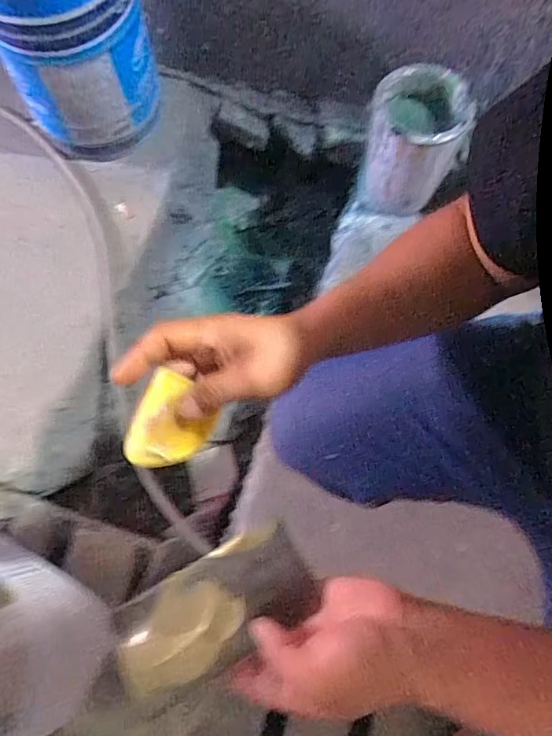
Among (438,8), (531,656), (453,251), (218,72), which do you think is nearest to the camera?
(531,656)

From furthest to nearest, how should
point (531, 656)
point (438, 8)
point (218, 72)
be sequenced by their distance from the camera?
1. point (218, 72)
2. point (438, 8)
3. point (531, 656)

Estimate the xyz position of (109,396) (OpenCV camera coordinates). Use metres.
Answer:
(-0.345, 0.060, 0.995)

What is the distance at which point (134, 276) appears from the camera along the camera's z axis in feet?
3.285

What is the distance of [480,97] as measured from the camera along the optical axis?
2.687ft

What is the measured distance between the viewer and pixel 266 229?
127.8 cm

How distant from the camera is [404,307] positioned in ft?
1.348

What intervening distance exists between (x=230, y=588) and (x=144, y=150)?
1008 millimetres

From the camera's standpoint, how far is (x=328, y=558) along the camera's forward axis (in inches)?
30.65

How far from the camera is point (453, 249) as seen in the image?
39.7 centimetres

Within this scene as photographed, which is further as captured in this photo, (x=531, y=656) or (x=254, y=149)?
(x=254, y=149)

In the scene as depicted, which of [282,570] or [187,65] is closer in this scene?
[282,570]

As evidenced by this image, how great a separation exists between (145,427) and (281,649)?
6.37 inches

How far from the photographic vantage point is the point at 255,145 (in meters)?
1.168

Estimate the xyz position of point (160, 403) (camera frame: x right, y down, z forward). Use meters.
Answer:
(-0.078, 0.024, 0.324)

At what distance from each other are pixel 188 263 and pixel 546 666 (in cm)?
102.9

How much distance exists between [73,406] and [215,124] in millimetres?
742

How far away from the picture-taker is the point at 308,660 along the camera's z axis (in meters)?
0.285

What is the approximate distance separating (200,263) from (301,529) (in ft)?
2.237

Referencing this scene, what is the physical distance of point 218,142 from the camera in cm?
117.6

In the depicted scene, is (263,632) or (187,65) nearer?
(263,632)

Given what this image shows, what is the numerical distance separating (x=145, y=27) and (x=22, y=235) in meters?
0.456

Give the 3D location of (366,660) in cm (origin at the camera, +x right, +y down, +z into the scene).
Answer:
(5.4, 17.2, 28.3)
